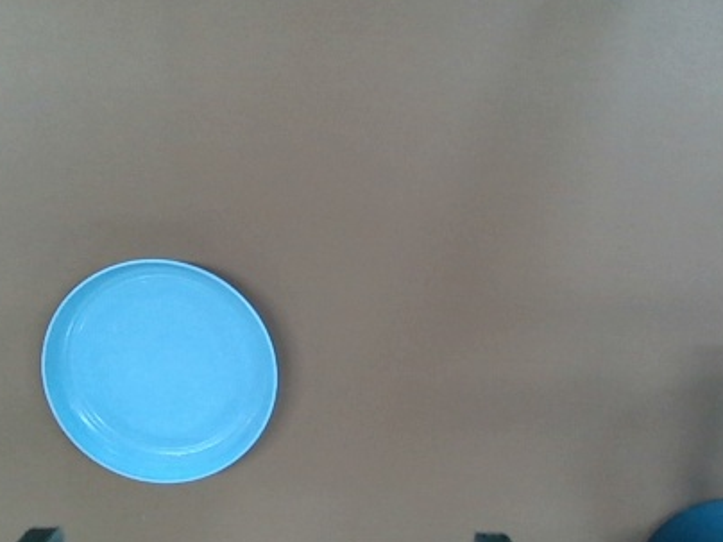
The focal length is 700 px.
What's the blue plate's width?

About 198 mm.

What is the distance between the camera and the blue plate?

About 600 mm.

